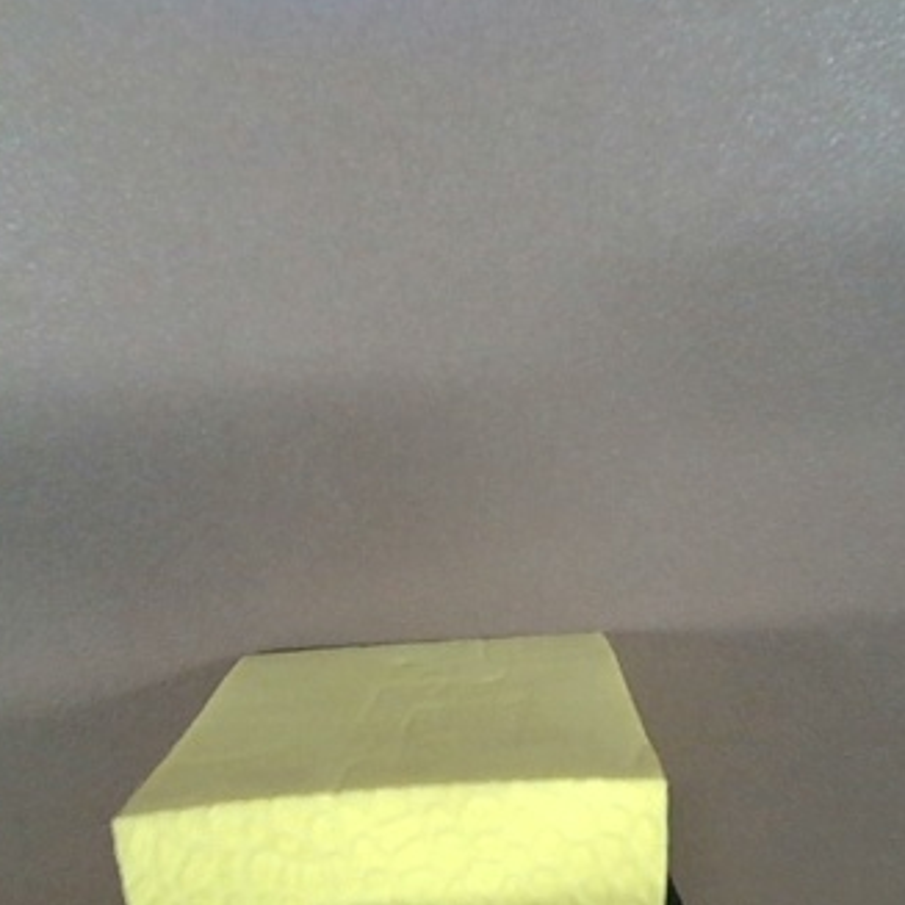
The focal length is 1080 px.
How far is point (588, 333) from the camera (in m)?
0.165
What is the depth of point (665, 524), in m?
0.172
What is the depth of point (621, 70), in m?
0.158
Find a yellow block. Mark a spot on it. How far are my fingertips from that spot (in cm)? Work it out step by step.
Where the fingertips would meet: at (425, 873), depth ≈ 16.4 cm
Yellow block: at (394, 853), depth ≈ 11.3 cm
Ahead = object depth − fingertip depth = 11.3 − 16.4 = -5.1 cm
Right of the fingertips ≈ 0.0 cm
Down from the fingertips ≈ -2.0 cm
Total distance = √(ahead² + right² + down²) = √((-5.1)² + 0.0² + (-2.0)²) = 5.5 cm
